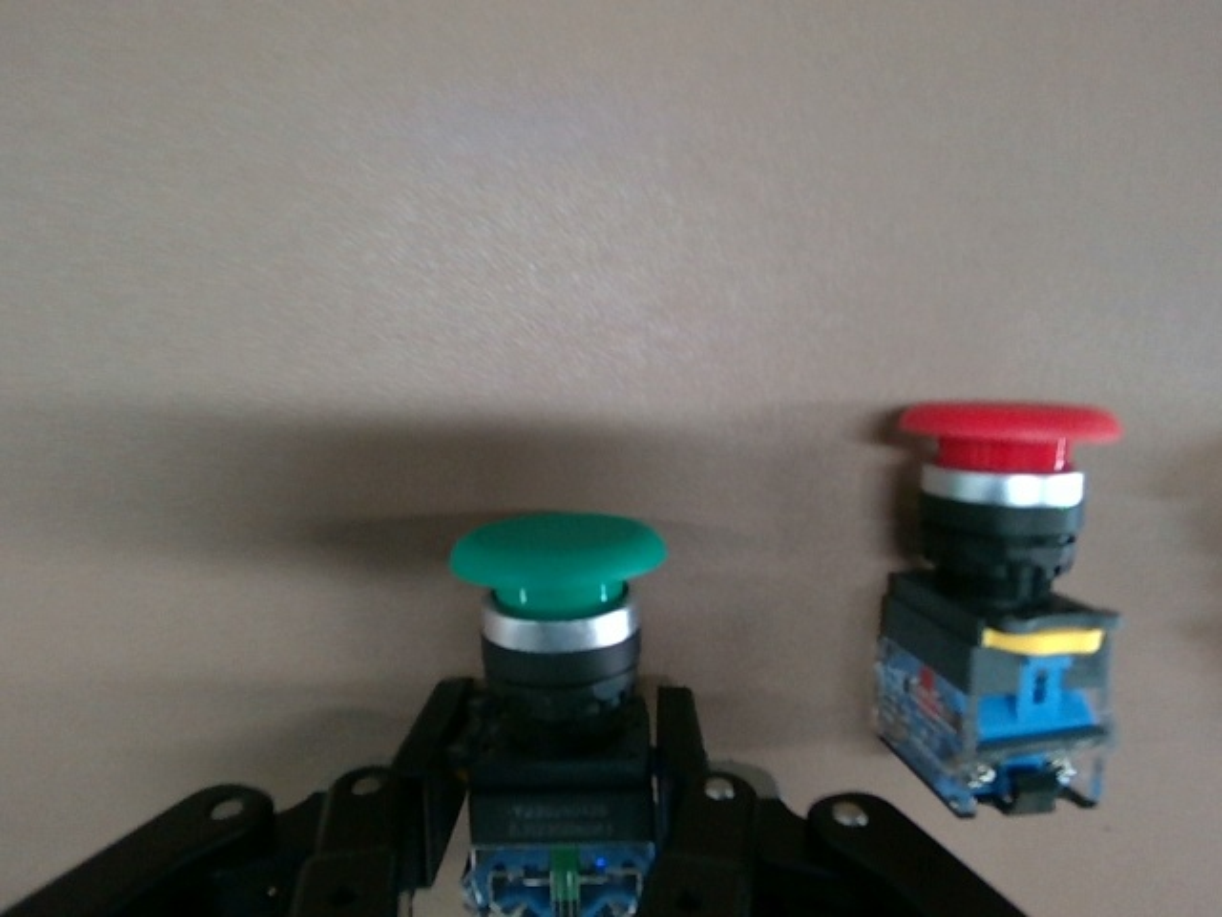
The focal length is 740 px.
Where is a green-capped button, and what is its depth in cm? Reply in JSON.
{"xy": [554, 564], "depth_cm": 13.3}
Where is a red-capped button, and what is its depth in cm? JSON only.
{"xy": [1003, 438], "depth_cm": 13.9}
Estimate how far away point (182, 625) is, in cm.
15.1
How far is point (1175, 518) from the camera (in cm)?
17.6
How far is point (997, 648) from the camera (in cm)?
13.5
